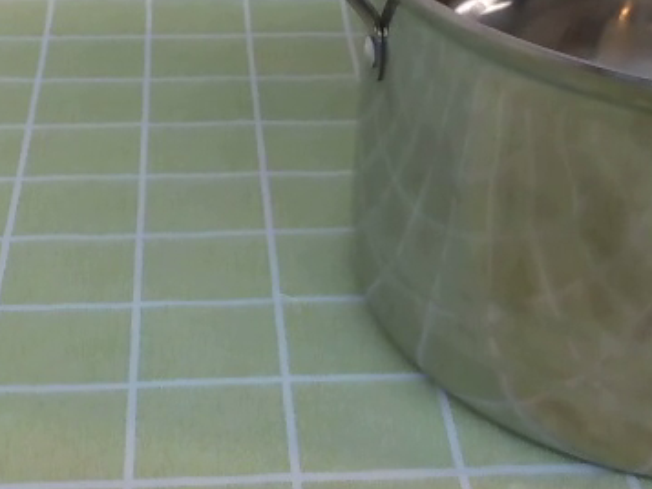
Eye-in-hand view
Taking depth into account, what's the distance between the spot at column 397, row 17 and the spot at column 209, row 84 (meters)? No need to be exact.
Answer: 0.23 meters
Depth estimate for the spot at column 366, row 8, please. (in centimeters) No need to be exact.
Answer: 31 centimeters
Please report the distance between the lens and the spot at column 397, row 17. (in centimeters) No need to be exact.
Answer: 29 centimeters
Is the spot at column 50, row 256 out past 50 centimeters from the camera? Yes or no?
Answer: No
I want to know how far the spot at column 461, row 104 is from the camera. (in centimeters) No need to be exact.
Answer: 28 centimeters
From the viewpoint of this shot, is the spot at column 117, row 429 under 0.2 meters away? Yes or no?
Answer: No
